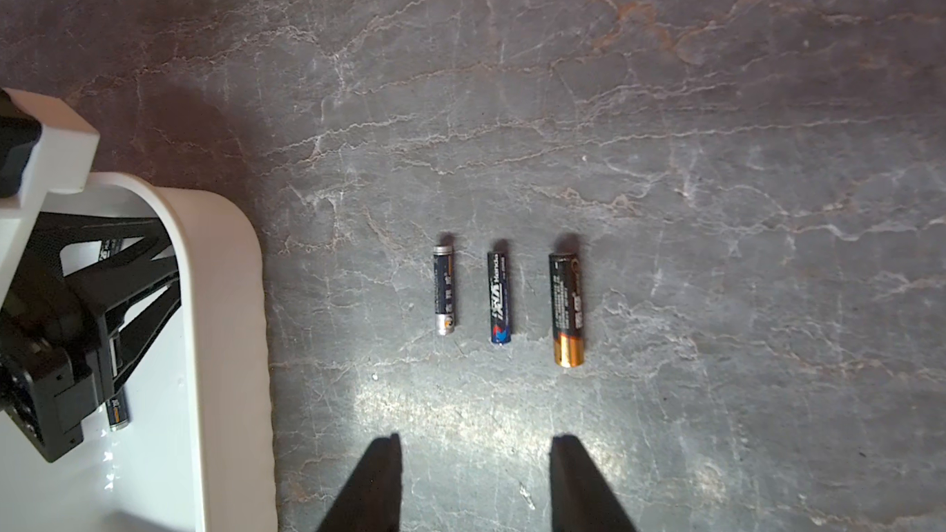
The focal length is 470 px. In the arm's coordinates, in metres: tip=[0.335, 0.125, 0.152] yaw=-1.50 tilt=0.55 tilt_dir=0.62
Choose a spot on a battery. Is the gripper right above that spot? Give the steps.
Battery: pixel (566, 271)
Going straight down, the gripper lands at: (553, 316)
Offset right in the image: about 0.005 m
Offset up in the image: about 0.020 m
Image right, in the arm's axes = (cos(yaw), sin(yaw)) = (cos(-1.50), sin(-1.50)) = (0.071, -0.997)
Image up, in the arm's axes = (-sin(yaw), cos(yaw)) = (0.997, 0.071)
Move = offset right * image right + offset up * image up = 0.005 * (0.071, -0.997) + 0.020 * (0.997, 0.071) = (0.020, -0.004) m
New position = tip + move = (0.335, 0.125) + (0.020, -0.004) = (0.355, 0.121) m
Distance to move = sqrt(0.020^2 + (-0.004)^2) = 0.02040 m
Lined up (within 0.02 m)? 0.02040 >= 0.02, so no
